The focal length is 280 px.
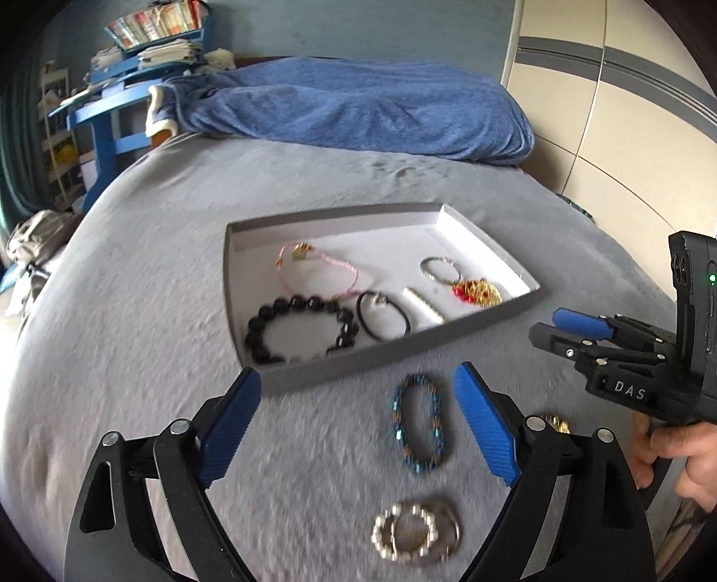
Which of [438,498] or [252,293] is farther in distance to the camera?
[252,293]

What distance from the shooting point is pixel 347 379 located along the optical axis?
192 millimetres

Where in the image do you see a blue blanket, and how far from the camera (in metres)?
(359, 112), 0.725 metres

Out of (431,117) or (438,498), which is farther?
(431,117)

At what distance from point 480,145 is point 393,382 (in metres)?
0.891

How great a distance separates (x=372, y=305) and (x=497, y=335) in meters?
0.126

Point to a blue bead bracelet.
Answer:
[419,423]

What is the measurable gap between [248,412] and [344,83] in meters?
1.082

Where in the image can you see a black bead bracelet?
(300,329)

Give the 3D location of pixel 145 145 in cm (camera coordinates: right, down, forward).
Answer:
(-125.9, -88.6, 107.3)

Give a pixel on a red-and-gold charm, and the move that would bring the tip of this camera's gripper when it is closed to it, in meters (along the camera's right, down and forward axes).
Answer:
(475, 289), offset (0.122, -0.042, 0.140)

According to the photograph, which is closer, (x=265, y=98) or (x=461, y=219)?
(x=461, y=219)

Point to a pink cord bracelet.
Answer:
[317, 269]

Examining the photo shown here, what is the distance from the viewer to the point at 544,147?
1.200 meters

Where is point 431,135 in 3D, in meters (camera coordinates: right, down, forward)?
(0.238, -0.528, 0.776)

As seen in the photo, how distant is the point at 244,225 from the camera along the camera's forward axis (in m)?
0.272

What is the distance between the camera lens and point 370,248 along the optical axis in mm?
318

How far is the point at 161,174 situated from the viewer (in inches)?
16.49

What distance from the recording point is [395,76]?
2.672 feet

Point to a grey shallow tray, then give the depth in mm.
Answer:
[403, 349], 196 mm

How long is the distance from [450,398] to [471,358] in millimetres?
47

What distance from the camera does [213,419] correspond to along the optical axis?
7.2 cm

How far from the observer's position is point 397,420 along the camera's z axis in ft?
0.558
